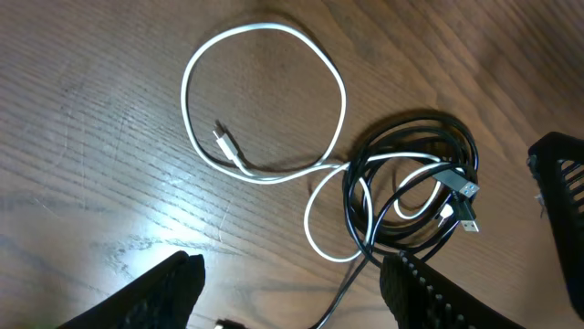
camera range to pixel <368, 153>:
228 mm.
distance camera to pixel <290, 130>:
218 mm.
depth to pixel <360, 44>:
206 mm.
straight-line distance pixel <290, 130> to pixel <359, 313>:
210 mm.
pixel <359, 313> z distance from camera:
305 mm.
